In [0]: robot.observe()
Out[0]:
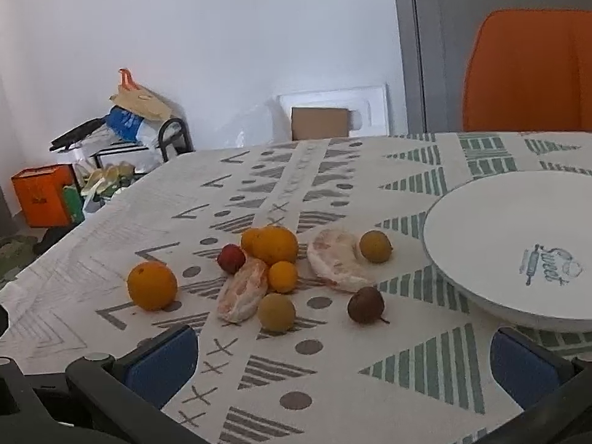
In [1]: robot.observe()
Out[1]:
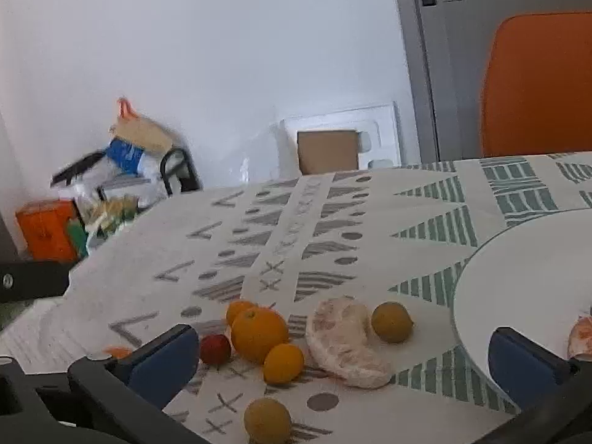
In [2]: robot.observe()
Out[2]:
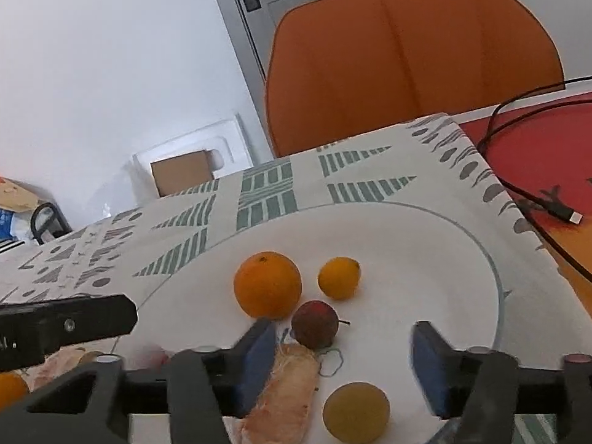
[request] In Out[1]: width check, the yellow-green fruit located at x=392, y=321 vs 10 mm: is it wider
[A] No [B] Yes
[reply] B
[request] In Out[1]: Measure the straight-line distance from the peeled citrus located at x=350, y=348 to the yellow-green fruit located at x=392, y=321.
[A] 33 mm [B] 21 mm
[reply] A
